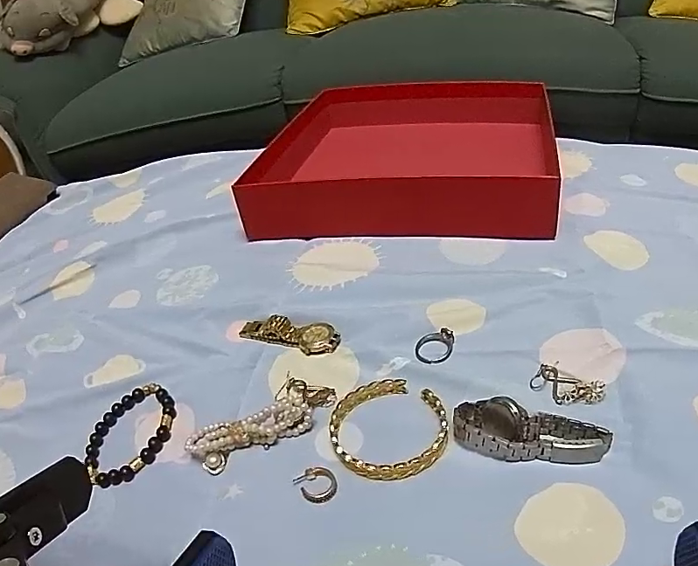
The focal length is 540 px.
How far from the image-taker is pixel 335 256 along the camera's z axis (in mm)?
388

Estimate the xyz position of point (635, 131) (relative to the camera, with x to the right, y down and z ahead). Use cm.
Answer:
(54.7, -32.3, 93.3)

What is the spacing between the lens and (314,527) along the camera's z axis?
0.220m

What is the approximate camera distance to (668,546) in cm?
17.3

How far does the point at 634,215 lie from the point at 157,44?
4.762 feet

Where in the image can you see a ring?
[435,345]

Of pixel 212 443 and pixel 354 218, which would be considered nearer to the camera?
pixel 212 443

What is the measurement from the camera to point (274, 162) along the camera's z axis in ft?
1.540

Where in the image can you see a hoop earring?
(319, 485)

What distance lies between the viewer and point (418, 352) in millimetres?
294

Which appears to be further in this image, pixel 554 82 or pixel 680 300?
pixel 554 82

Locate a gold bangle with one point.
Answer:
(389,437)

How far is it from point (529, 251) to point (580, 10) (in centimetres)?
108.7

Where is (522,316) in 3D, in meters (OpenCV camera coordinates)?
(0.101, 0.019, 0.302)

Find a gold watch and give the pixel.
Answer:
(293, 332)

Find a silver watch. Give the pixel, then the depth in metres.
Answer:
[529,437], 0.224 metres

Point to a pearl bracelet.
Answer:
[251,437]

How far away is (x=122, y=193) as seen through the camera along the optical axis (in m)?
0.581

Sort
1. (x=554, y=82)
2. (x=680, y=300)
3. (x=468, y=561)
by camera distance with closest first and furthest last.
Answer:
(x=468, y=561)
(x=680, y=300)
(x=554, y=82)

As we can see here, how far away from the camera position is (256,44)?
1200 mm

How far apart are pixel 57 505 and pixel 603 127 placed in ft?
3.477

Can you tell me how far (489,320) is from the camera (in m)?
0.305

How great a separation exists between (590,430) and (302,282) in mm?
214
